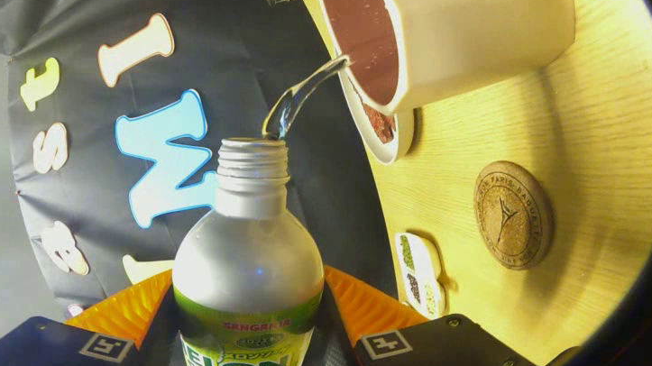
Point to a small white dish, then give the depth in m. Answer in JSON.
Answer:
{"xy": [384, 129], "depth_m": 0.358}

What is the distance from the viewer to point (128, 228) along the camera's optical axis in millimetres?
688

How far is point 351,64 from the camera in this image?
0.128 m

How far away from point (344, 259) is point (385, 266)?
0.099 metres

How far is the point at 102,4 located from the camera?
59.4 cm

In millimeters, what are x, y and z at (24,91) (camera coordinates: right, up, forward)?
(-1234, 412, 690)

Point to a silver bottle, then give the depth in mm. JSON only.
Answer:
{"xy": [247, 273], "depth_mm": 95}

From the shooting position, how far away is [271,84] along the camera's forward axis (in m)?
0.628

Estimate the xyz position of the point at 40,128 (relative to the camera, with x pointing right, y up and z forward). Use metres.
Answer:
(-1.045, 0.204, 0.698)

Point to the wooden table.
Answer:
(610, 111)

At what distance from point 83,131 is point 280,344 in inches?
37.87

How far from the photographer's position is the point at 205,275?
95 millimetres

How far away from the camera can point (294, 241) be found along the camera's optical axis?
109 millimetres

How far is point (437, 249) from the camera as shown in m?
0.325

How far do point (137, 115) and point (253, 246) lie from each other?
0.772 m

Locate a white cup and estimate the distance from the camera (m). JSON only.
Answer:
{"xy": [456, 30], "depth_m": 0.065}

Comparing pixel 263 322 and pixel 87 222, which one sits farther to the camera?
pixel 87 222

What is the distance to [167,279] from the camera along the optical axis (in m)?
0.115

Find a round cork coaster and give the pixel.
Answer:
(513, 215)

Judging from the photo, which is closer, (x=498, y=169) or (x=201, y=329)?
(x=201, y=329)

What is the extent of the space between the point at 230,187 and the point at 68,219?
102.5 cm

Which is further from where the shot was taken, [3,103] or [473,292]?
[3,103]
